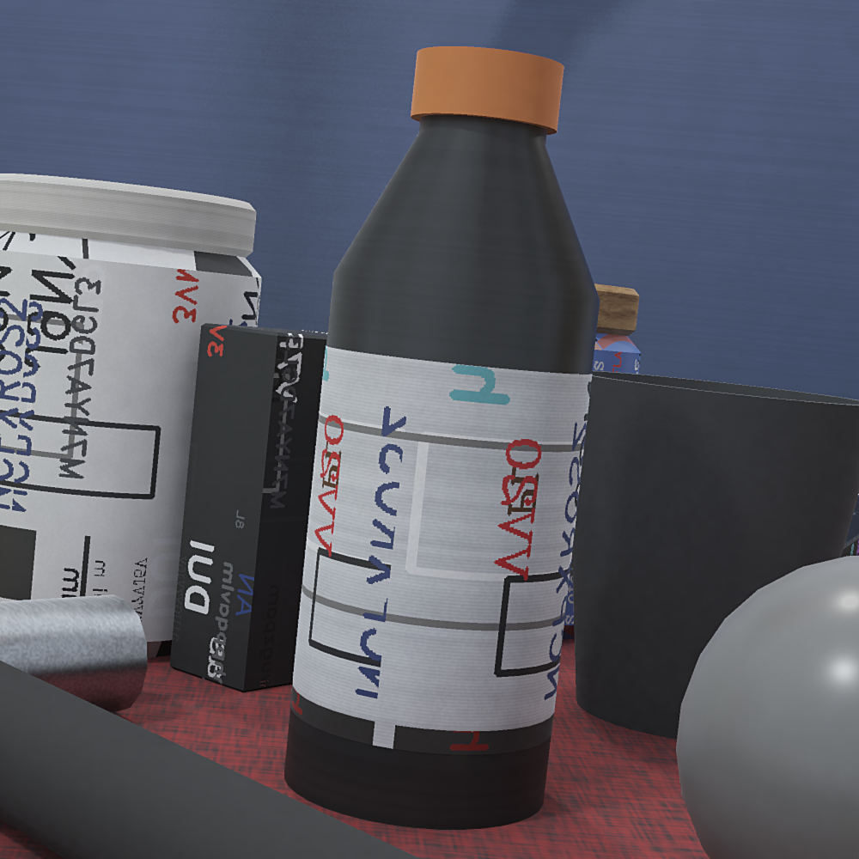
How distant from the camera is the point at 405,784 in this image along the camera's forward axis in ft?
1.006

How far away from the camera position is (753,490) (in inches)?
14.94

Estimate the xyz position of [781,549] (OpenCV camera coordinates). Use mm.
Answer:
(85, 29, 385)

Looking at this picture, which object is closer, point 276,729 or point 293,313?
point 276,729

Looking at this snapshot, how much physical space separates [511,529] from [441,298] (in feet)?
0.153

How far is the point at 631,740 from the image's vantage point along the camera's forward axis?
1.274 ft

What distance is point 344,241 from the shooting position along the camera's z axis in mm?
1017

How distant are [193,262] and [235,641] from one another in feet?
0.321

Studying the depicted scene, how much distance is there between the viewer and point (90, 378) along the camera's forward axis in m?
0.401

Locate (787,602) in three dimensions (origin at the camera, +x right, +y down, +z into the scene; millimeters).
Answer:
(58, 28, 258)

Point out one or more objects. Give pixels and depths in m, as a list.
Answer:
- jar (106,380): 0.401 m

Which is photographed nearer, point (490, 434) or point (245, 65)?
point (490, 434)

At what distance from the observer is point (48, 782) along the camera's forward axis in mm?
260

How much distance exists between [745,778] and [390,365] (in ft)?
0.341

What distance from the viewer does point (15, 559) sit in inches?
15.98

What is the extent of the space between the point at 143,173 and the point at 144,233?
665 millimetres

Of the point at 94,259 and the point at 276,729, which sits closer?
the point at 276,729

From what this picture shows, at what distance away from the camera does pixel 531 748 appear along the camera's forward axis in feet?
1.042
